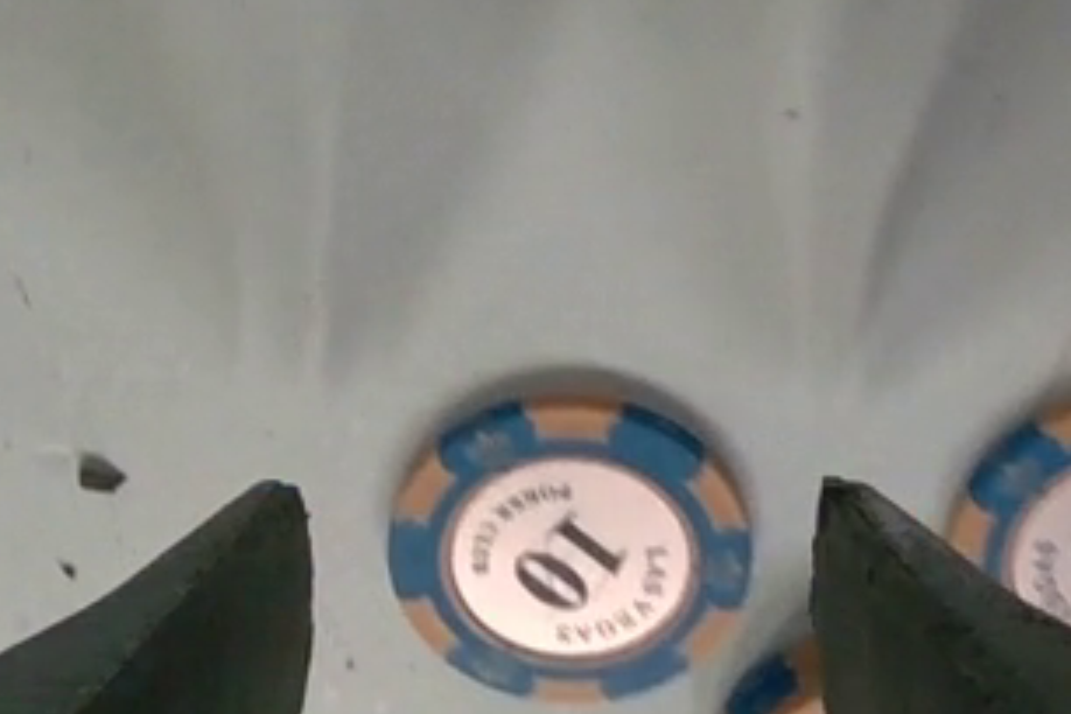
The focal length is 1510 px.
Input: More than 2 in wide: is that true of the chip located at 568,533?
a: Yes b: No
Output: b
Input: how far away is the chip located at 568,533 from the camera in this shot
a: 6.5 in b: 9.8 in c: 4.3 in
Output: a
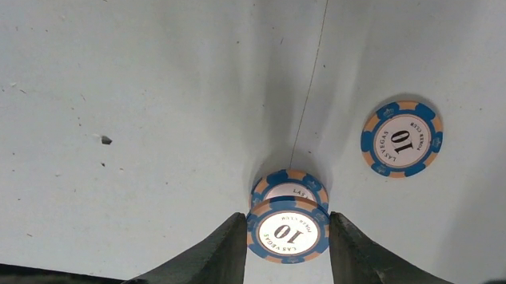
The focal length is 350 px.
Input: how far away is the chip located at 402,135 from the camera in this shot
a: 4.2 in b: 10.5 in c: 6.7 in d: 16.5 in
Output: c
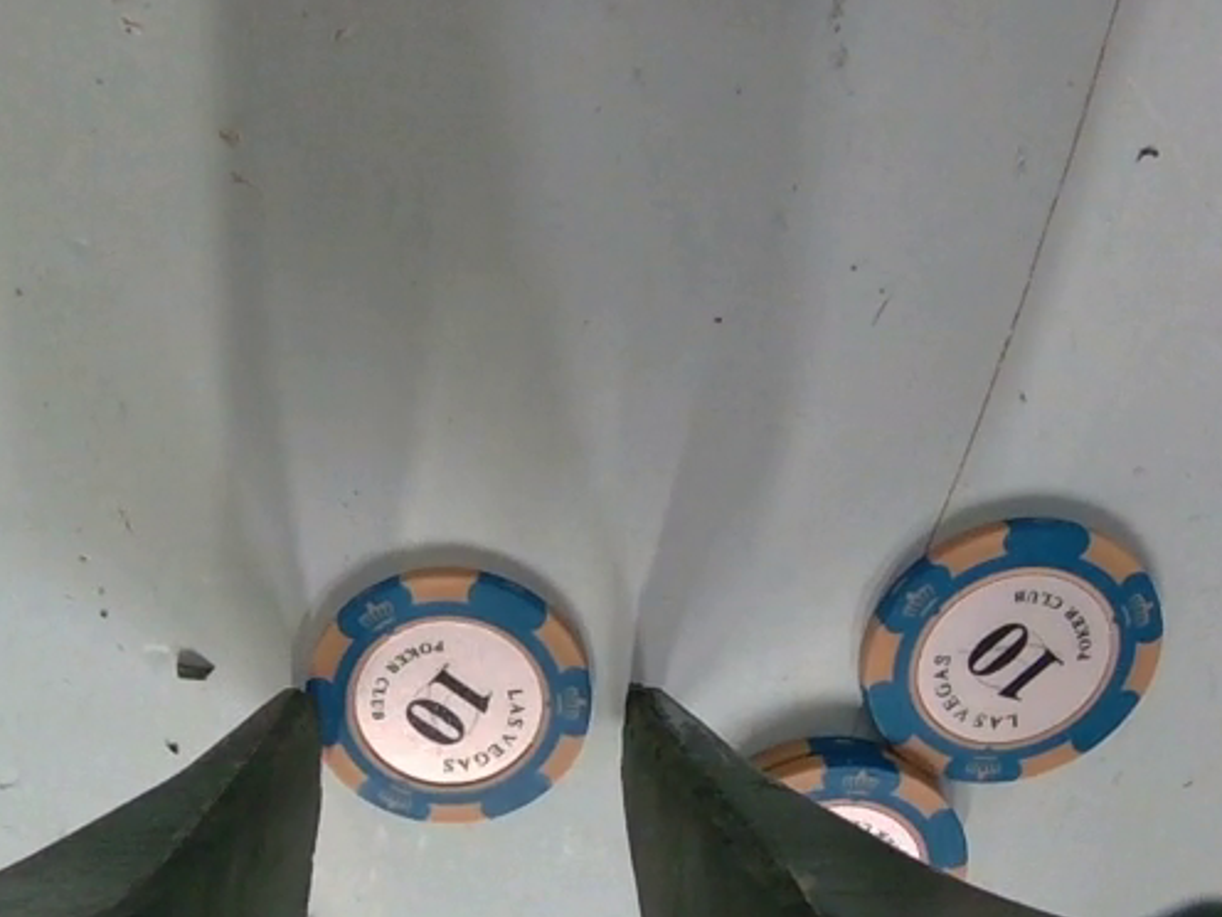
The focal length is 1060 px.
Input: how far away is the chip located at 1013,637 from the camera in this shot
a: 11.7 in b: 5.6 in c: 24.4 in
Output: b
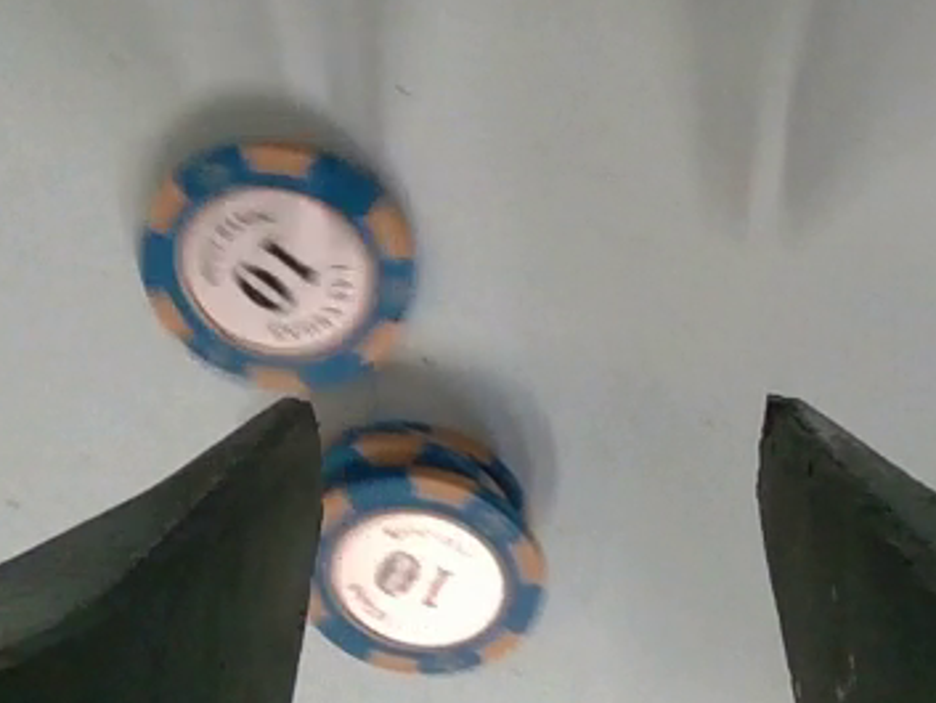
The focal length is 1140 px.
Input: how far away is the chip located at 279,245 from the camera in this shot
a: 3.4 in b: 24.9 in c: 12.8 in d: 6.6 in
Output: d
